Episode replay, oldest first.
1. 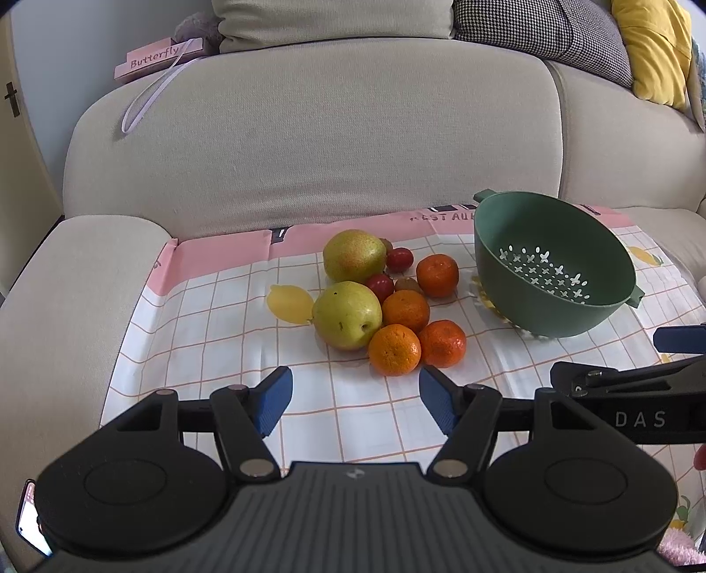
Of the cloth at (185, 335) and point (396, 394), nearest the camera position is point (396, 394).
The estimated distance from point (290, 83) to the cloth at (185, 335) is 383mm.
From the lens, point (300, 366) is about 295mm away.
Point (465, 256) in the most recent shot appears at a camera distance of 393mm.
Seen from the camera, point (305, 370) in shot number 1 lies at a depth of 292mm.
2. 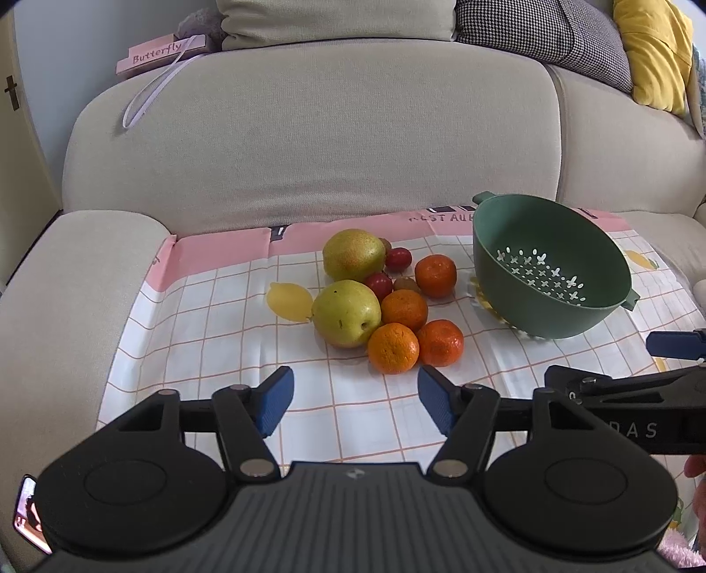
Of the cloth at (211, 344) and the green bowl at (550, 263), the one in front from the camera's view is the cloth.
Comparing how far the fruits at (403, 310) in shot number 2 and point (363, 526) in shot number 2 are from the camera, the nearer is point (363, 526) in shot number 2.
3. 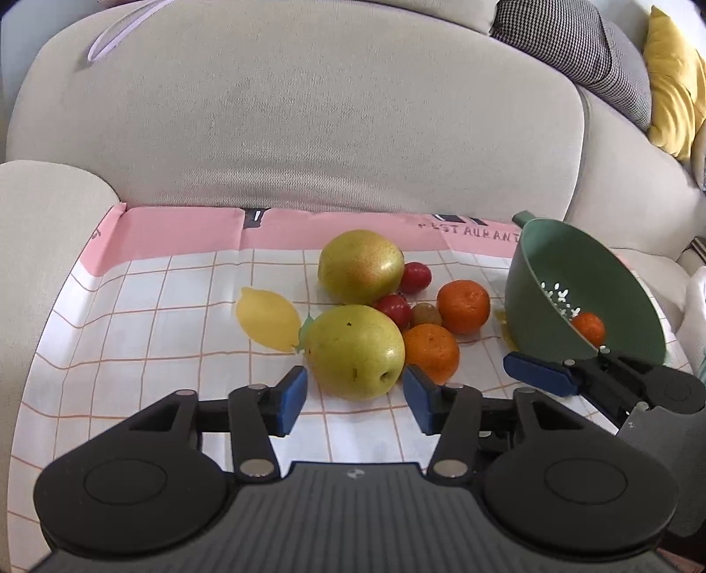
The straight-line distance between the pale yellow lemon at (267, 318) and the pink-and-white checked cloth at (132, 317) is 123mm.
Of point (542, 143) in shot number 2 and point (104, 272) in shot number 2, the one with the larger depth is point (542, 143) in shot number 2.
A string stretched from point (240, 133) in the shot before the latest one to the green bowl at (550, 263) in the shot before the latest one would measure 482mm.
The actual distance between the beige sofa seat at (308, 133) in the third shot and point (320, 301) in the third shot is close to 218mm.
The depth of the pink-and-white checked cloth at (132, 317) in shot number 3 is 234mm.
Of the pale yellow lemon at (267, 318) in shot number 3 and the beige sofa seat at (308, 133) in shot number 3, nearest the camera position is the pale yellow lemon.
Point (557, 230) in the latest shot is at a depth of 304mm.
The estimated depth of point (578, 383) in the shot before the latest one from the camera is 124mm.
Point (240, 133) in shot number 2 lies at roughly 433mm from the camera.
